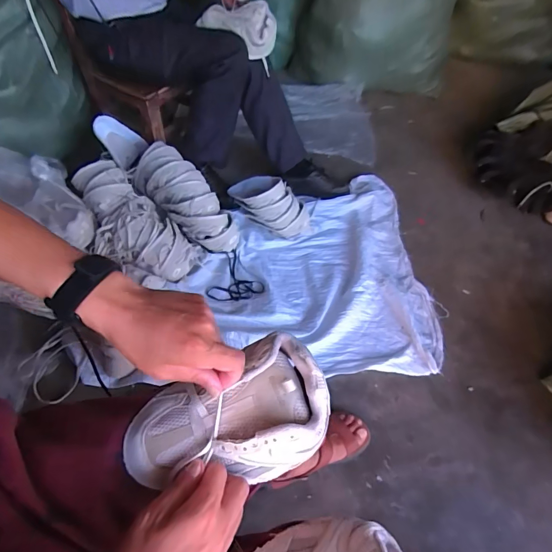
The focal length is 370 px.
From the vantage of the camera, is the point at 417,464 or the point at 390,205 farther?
the point at 390,205

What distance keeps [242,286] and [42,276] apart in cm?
75.6

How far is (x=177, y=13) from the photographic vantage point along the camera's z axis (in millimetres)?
948

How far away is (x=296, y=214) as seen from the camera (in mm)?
1099

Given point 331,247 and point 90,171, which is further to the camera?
point 331,247

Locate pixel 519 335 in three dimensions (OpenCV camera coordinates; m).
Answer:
(0.698, 0.171, 1.050)

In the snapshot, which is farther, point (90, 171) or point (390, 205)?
point (390, 205)

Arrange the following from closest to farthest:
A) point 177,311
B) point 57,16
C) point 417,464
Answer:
point 177,311
point 417,464
point 57,16

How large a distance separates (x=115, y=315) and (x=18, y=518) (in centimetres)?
22.0

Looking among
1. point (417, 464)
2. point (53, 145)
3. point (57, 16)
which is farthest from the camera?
point (53, 145)

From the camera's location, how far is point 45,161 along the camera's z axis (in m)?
0.950

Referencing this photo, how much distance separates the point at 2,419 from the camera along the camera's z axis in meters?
0.365

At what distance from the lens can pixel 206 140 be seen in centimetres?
111.0

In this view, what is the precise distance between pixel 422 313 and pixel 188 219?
0.720m

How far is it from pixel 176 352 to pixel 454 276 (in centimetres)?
105.0

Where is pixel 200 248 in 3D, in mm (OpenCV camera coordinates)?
(-220, -81, 1067)

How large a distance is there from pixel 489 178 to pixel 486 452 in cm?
91.6

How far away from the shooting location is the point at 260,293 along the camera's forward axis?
1.049 m

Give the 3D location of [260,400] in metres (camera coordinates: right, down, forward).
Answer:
(-0.016, 0.127, 0.374)

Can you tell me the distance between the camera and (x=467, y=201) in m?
1.315

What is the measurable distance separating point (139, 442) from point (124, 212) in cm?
76.5

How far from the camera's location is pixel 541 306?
43.46 inches

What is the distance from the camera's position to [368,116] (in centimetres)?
146.8
